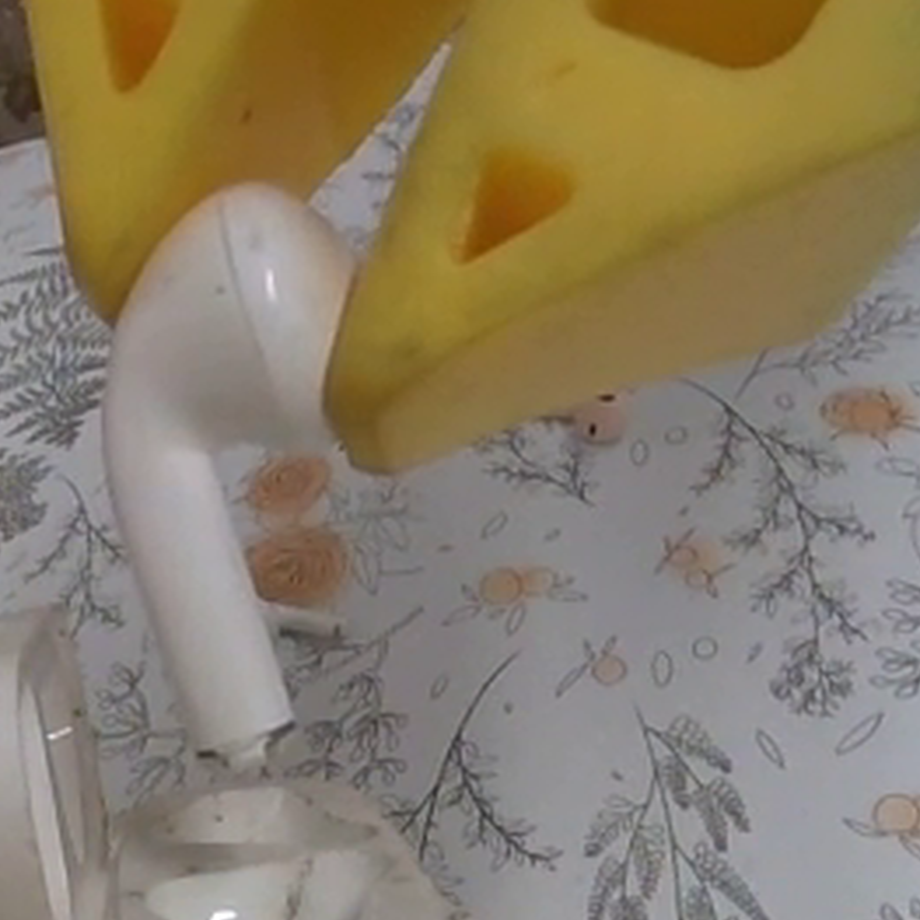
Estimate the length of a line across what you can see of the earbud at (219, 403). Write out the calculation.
Real size ~ 2.9 cm
Edges: (183, 706), (245, 185)
Size in pixels = sqrt((245 - 183)**2 + (706 - 185)**2) = 525 px
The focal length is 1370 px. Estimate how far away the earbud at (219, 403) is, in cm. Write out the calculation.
Depth = focal length * real size / size in pixels = 1370 * 2.9 / 525 = 7.6 cm
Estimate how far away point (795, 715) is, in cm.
30.0
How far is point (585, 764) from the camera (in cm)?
30.9
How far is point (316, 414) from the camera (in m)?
0.07
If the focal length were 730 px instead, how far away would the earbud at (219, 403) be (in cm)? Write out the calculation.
Depth = focal length * real size / size in pixels = 730 * 2.9 / 525 = 4.0 cm
